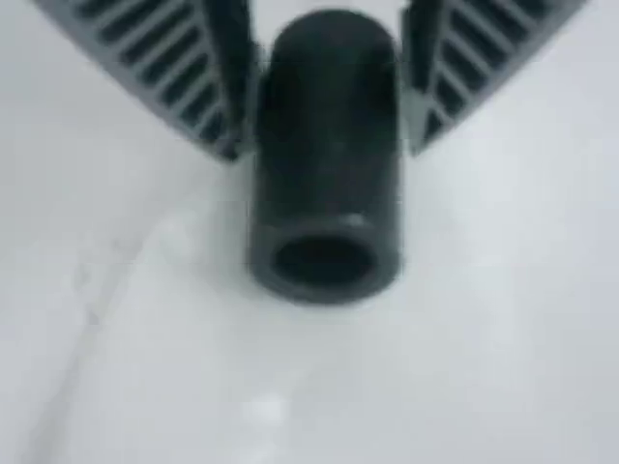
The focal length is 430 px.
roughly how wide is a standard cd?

about 12 cm across

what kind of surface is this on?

it's a plain, pale surface that looks smooth and a bit shiny.

Report the depth value at the black sleeve located at (325,194).

3.6 in

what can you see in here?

there's a hollow cylinder and two ribbed gripper fingers, one on each side of it.

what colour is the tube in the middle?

the tube is black.

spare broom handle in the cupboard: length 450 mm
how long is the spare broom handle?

the spare broom handle is 450 mm long.

